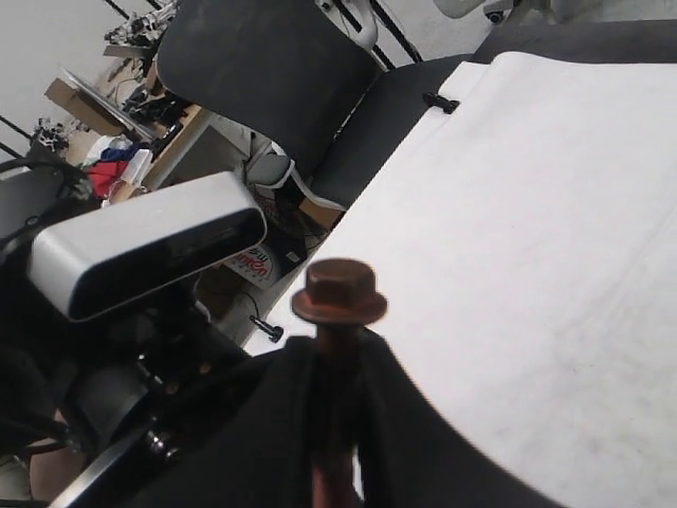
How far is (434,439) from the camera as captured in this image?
3.00 inches

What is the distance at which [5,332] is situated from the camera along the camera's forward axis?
0.19m

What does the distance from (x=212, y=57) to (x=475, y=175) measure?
102.0 centimetres

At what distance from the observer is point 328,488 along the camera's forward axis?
112mm

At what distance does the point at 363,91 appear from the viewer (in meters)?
1.68

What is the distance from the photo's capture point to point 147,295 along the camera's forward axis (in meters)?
0.19

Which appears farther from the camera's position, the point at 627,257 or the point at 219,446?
the point at 627,257

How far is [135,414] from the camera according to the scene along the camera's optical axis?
17.1cm

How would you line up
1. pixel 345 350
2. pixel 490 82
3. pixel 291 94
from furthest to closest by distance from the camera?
pixel 291 94
pixel 490 82
pixel 345 350

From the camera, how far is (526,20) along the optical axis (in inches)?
74.38

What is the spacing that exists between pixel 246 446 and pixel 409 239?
565 millimetres

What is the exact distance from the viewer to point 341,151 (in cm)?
157.6

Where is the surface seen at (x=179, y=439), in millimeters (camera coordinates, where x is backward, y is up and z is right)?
(-169, -68, -53)

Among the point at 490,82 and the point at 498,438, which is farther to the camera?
the point at 490,82

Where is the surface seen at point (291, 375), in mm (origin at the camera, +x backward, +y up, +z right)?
(-95, -26, -9)

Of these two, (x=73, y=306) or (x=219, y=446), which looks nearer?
(x=219, y=446)

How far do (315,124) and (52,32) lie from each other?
2.77 meters

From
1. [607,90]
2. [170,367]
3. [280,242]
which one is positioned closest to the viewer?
[170,367]

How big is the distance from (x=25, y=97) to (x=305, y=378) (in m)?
4.03

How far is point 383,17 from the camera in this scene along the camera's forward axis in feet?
6.42

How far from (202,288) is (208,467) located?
220.4 centimetres

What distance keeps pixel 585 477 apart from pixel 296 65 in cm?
136.6

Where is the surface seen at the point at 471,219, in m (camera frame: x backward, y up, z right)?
(-0.579, 0.013, 0.144)
